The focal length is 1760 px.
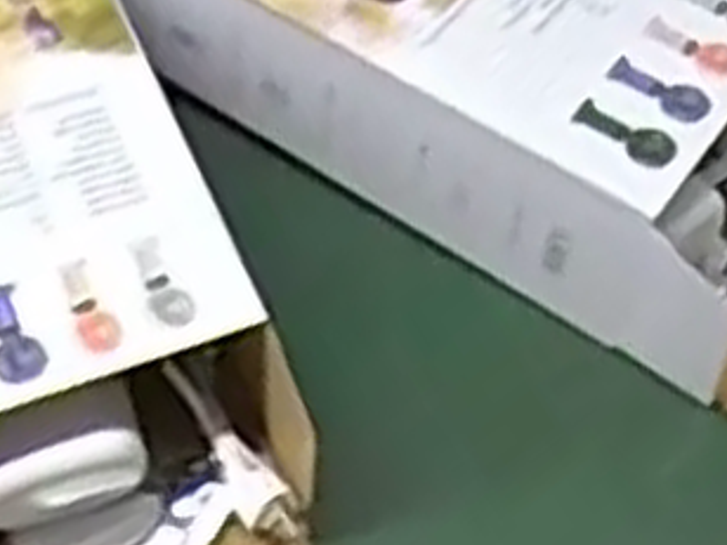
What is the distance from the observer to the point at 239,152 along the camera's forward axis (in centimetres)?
53.5

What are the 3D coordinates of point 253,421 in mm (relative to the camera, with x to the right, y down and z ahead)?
(-29, 39, 470)

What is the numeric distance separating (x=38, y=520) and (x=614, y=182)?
173 mm

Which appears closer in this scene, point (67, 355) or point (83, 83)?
point (67, 355)

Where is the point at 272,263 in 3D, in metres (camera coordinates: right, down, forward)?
(-0.026, -0.003, 0.510)

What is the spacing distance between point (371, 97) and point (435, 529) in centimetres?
12.5

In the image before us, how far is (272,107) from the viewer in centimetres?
53.1

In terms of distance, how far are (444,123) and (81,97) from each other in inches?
3.87

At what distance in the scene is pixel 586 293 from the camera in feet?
1.606

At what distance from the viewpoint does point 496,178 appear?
486 millimetres

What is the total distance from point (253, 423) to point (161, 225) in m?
0.058

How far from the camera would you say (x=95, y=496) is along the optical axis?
1.511 feet

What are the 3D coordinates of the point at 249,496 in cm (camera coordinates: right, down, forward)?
(-2.9, 5.8, 46.1)

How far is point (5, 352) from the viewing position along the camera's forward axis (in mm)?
439

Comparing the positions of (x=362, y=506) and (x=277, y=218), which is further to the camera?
(x=277, y=218)

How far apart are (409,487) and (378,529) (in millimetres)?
14

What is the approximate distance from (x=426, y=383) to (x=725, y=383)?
84 millimetres

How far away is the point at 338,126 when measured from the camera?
0.517m

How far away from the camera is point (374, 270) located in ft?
1.669

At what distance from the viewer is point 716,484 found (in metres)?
0.465

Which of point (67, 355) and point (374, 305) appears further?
point (374, 305)
